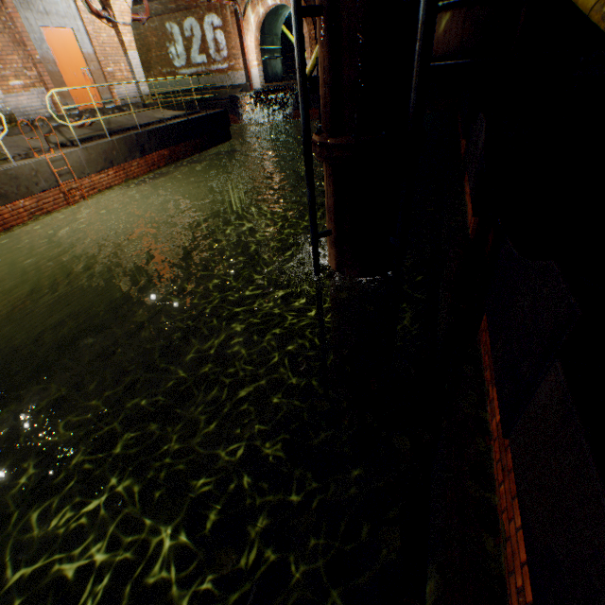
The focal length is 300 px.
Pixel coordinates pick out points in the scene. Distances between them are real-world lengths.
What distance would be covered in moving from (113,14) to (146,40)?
40.0 ft

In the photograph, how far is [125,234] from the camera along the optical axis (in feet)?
32.6

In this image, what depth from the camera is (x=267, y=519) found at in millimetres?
5453

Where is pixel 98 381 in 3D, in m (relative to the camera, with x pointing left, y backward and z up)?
(5.50, -8.16, -2.13)

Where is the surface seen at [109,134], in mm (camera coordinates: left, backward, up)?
(6236, -9758, 5413)

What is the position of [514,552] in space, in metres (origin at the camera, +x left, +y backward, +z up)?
(-1.15, -1.64, -1.35)

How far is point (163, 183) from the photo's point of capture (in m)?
11.1

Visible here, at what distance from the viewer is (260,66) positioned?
18.7m

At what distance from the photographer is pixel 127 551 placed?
540cm

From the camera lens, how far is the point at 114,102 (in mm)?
11141

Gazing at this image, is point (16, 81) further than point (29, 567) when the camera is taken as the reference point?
Yes

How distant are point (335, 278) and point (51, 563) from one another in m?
7.10

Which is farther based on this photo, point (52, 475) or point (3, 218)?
point (3, 218)

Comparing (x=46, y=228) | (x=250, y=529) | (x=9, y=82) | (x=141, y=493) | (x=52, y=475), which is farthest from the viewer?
(x=9, y=82)

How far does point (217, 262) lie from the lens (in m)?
12.7

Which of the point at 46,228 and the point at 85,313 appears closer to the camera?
the point at 46,228

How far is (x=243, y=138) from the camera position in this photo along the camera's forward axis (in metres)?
19.1

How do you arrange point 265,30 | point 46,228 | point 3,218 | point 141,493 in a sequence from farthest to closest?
point 265,30
point 46,228
point 3,218
point 141,493

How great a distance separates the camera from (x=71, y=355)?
845 centimetres

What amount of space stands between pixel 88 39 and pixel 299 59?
12.0 meters

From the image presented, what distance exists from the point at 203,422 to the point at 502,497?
674 centimetres

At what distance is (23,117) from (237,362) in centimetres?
948

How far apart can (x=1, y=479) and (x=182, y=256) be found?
8.26 meters
